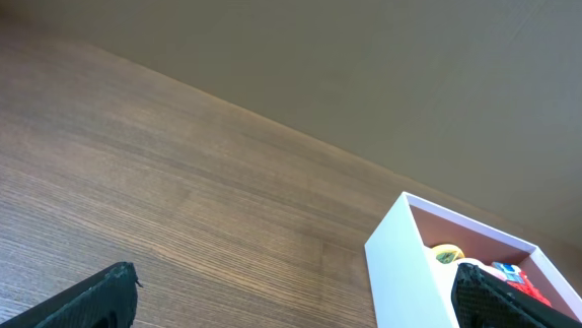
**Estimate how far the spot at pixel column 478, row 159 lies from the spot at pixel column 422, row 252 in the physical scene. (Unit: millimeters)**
around 420 mm

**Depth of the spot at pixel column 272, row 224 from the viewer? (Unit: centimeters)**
around 37.8 cm

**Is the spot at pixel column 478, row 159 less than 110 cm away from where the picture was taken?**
yes

